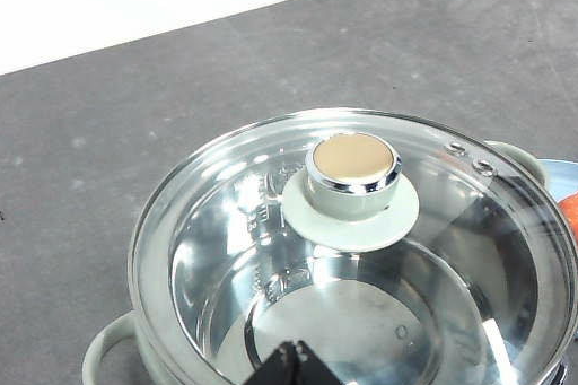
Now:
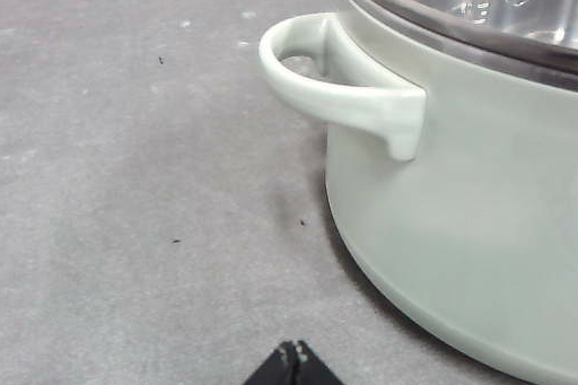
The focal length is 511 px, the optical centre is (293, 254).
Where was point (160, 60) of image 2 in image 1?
[0, 215]
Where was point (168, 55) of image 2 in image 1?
[7, 208]
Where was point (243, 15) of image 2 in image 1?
[74, 143]
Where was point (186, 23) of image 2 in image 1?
[20, 159]
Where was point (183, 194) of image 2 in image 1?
[47, 383]
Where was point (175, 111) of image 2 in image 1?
[25, 281]
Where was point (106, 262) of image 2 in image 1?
out of view
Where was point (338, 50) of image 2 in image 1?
[142, 349]
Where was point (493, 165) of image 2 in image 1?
out of view
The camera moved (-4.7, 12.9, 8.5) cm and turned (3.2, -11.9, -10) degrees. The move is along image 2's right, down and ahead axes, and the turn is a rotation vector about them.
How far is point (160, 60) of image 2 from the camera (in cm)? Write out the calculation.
In image 1: (0, 215)
Lens distortion: small
Without the rotation = (0, 215) rotated by (-3.2, 11.9, 10) degrees = (136, 209)
Parallax in y = 209 − 60 = 149 px
Pixels from centre = 209 − 254 = -45 px
Depth = (focal length × move down − pixels from centre × move ahead) ÷ parallax = (511 × 12.9 − (-45) × 8.5) ÷ 149 = (6591.9 − (-382.5)) ÷ 149 = 6974.4 ÷ 149 = 46.8 cm
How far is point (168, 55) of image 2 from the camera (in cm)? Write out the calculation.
In image 1: (7, 208)
Lens distortion: small
Without the rotation = (7, 208) rotated by (-3.2, 11.9, 10) degrees = (143, 203)
Parallax in y = 203 − 55 = 148 px
Pixels from centre = 203 − 254 = -51 px
Depth = (focal length × move down − pixels from centre × move ahead) ÷ parallax = (511 × 12.9 − (-51) × 8.5) ÷ 148 = (6591.9 − (-433.5)) ÷ 148 = 7025.4 ÷ 148 = 47.5 cm
